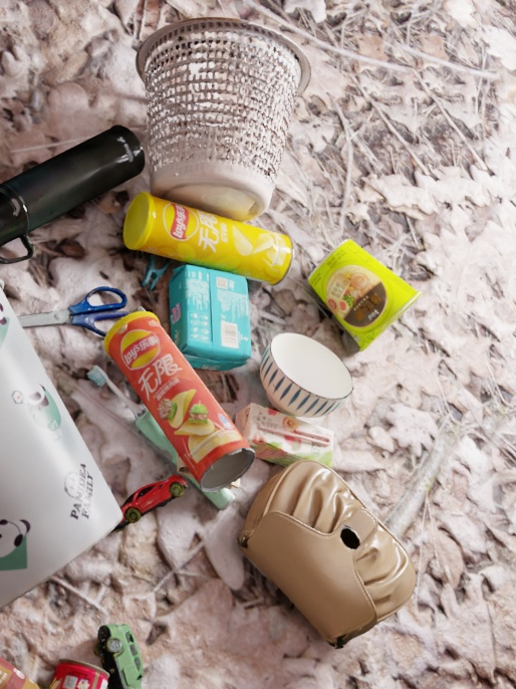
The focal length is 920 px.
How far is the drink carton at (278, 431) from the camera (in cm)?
111.6
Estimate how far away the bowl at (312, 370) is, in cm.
113.5
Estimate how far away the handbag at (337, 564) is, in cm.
104.9
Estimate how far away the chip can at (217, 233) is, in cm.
115.9
